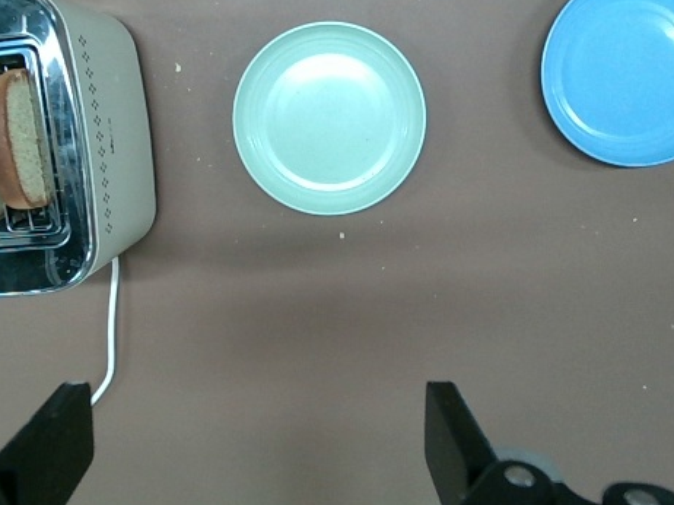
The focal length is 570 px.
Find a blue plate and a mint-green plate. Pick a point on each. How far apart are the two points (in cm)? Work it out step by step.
Blue plate: at (647, 48), depth ≈ 56.6 cm
Mint-green plate: at (328, 104), depth ≈ 59.8 cm
Offset across the image ≈ 32.4 cm
Depth offset = 59.8 − 56.6 = 3.2 cm
Total distance = √(offset across the image² + depth offset²) = √(32.4² + 3.2²) = 32.6 cm
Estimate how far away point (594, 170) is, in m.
0.59
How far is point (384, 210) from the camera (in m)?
0.62
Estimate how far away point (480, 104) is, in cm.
59.4
